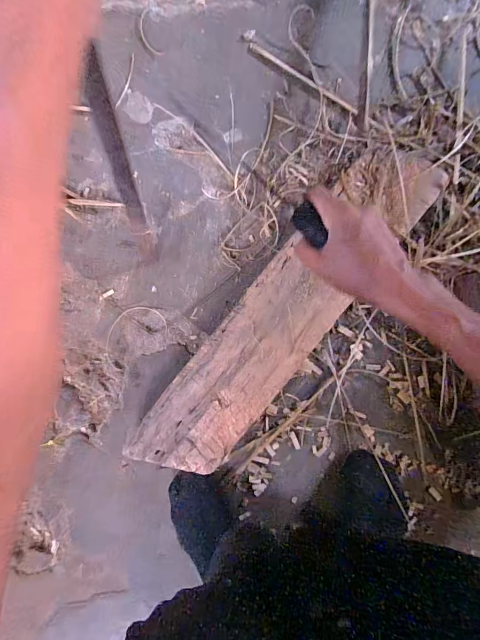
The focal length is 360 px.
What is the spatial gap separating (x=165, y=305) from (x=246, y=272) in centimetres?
12.9

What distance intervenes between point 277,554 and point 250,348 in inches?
11.75

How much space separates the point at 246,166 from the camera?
0.531m

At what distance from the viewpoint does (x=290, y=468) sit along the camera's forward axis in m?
0.521

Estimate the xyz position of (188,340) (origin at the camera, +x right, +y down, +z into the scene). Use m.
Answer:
(-0.077, 0.031, 0.529)

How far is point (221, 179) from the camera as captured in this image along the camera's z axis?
1.745 ft

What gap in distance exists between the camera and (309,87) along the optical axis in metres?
0.533

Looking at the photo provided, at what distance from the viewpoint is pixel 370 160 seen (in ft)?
1.648

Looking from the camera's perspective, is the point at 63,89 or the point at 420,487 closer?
the point at 63,89

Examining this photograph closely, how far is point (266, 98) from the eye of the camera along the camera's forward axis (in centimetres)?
53.3

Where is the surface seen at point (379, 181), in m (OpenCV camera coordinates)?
(0.194, -0.192, 0.494)

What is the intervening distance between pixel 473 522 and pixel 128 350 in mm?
552

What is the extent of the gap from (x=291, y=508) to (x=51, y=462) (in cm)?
35.6

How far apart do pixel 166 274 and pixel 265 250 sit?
6.00 inches

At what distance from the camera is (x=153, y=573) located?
1.661 ft

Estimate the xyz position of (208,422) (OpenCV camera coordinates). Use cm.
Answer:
(-4.1, 13.6, 46.9)

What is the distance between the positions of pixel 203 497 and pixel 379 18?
0.759 meters

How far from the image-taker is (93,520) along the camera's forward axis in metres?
0.523

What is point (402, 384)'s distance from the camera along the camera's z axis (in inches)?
20.41

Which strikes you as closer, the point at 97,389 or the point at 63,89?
the point at 63,89
